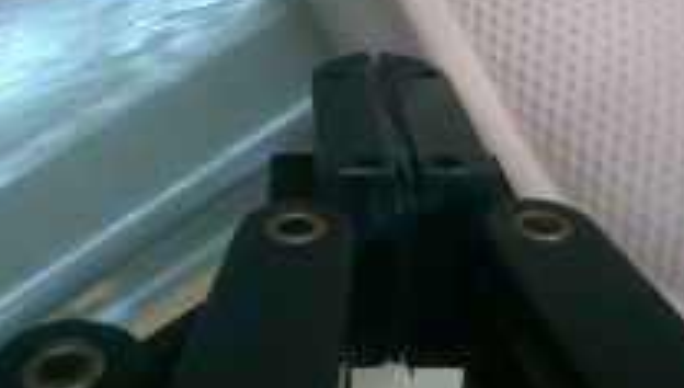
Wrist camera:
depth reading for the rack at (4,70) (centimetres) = 29.8
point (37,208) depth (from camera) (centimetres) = 29.6
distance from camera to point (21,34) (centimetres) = 30.0
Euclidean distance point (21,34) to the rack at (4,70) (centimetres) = 1.7
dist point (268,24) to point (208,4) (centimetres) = 2.8
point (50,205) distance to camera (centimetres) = 29.7
